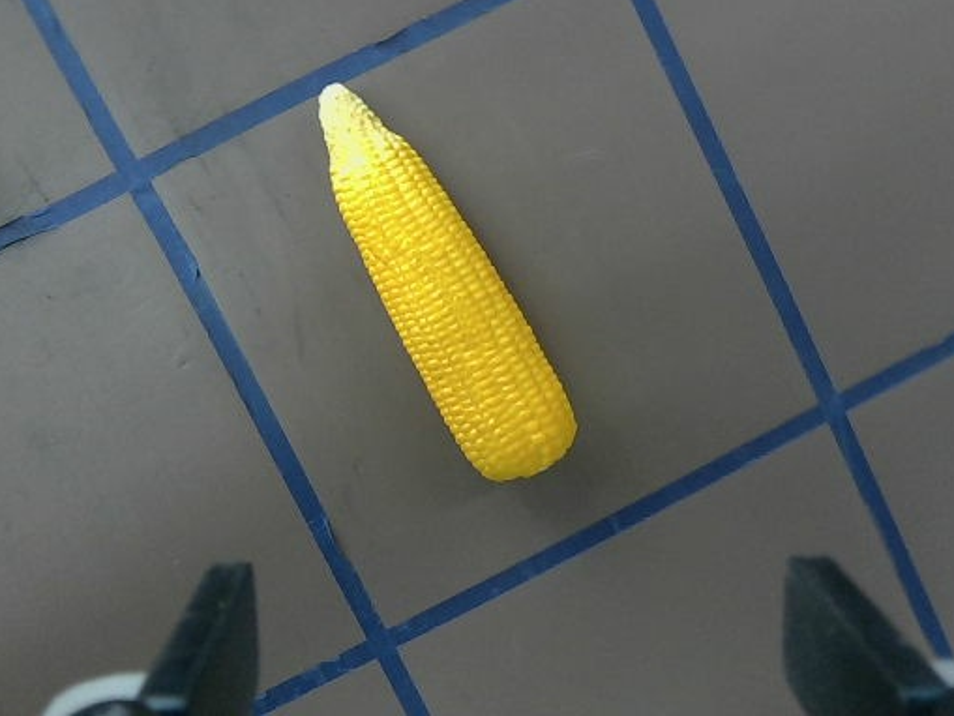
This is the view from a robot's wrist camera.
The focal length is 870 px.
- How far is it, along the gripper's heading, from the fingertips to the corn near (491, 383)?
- Approx. 191 millimetres.
